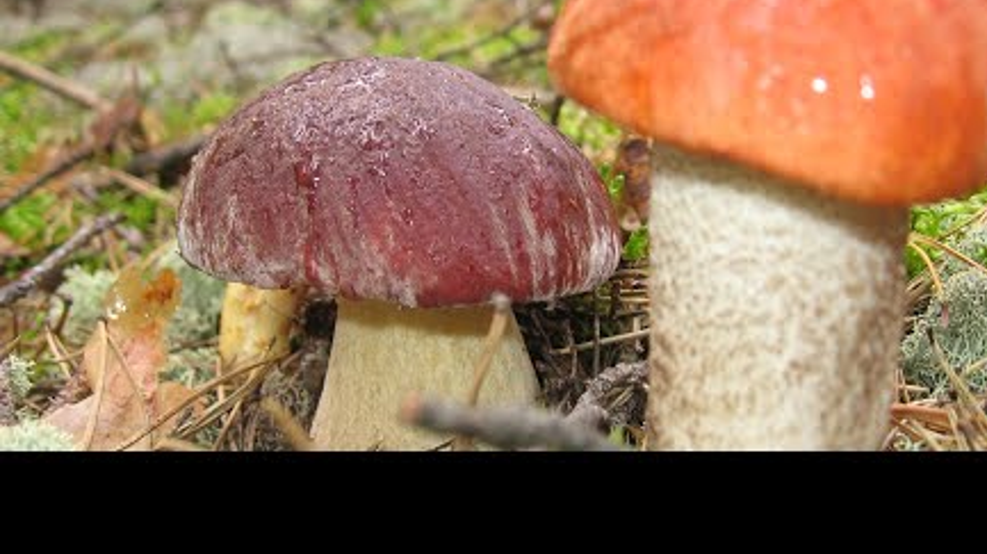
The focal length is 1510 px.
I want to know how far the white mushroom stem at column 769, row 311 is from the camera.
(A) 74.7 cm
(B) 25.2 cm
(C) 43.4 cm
(B) 25.2 cm

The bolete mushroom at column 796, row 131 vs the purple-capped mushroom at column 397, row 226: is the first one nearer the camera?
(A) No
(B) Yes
(B) Yes

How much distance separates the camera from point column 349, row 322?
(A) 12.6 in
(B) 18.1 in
(A) 12.6 in

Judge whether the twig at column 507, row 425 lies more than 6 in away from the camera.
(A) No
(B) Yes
(B) Yes

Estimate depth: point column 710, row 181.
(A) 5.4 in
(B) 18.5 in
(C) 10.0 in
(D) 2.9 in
(C) 10.0 in

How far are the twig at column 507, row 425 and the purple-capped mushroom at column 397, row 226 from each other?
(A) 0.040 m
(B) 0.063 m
(B) 0.063 m

